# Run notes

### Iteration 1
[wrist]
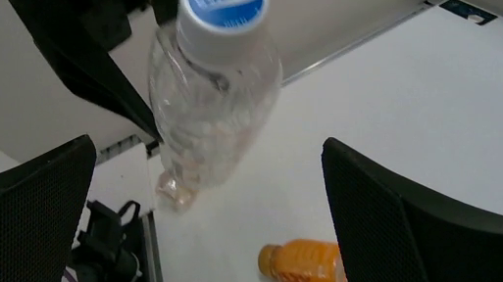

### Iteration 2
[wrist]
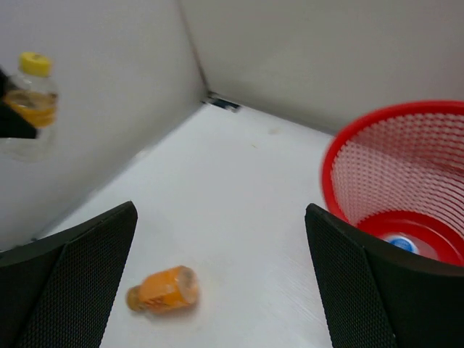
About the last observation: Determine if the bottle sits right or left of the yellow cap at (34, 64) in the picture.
Right
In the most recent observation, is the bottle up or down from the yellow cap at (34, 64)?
Down
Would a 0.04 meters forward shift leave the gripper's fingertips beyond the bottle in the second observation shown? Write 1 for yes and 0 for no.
0
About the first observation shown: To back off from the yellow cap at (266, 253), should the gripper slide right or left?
Left
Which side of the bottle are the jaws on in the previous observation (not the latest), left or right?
Left
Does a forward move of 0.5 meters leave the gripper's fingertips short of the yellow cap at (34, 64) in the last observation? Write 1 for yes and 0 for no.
0
